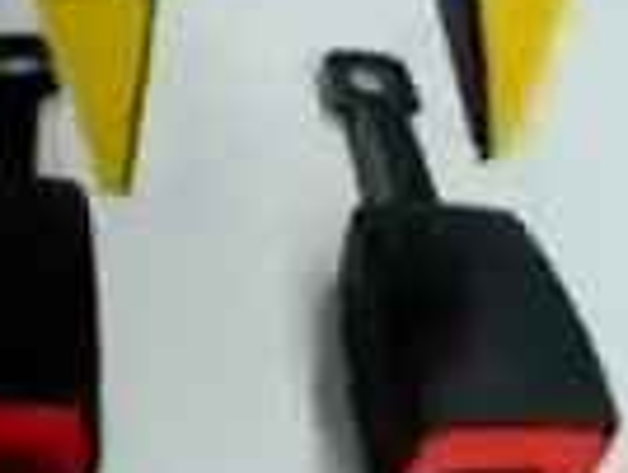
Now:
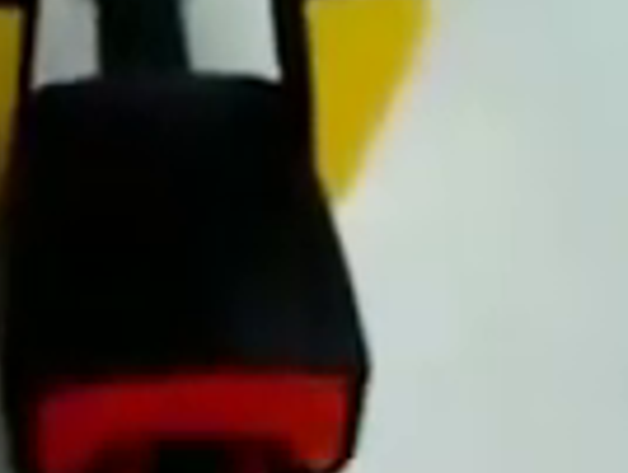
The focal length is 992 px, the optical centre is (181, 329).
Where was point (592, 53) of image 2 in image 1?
out of view
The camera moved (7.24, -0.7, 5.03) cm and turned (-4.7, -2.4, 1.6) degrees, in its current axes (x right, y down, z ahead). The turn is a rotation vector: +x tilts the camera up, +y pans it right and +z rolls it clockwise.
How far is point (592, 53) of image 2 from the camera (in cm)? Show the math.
Match in image 1: out of view, so can't triangulate
Depth by eye ≈ 22.2 cm
